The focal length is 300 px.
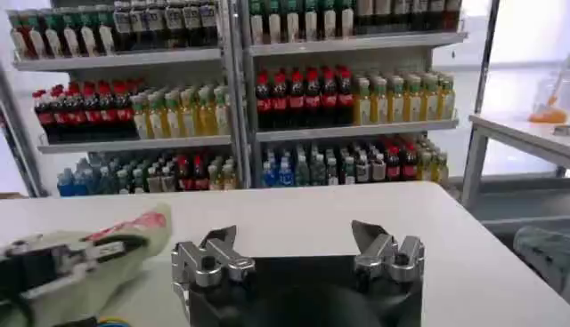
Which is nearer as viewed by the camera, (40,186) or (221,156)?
(221,156)

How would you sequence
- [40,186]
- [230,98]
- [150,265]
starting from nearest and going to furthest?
[150,265] < [230,98] < [40,186]

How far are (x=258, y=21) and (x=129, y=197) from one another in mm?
895

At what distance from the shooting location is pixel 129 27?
119.9 centimetres

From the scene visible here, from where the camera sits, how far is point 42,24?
120.0 centimetres

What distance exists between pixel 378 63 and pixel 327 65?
0.27 m

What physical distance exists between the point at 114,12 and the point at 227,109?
0.58m

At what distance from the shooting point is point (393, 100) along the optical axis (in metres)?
1.25

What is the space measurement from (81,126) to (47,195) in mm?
1182

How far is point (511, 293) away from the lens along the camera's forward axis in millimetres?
330

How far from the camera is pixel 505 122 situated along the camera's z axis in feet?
3.27

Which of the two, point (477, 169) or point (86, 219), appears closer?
point (86, 219)

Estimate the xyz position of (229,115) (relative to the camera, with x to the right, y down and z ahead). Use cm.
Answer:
(-25.5, -22.9, 126.7)

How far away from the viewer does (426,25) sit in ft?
3.98

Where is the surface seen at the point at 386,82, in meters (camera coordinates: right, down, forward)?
(0.411, -0.368, 1.239)

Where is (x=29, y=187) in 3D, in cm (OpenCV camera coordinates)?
(-115.7, 7.9, 130.3)

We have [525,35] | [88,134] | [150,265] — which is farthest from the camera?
[525,35]

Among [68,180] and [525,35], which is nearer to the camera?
[68,180]

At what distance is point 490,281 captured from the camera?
0.35m

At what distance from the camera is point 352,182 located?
1.35 metres

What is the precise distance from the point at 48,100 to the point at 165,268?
1.31 m

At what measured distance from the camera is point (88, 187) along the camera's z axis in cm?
137.3

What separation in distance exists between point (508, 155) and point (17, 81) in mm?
3300
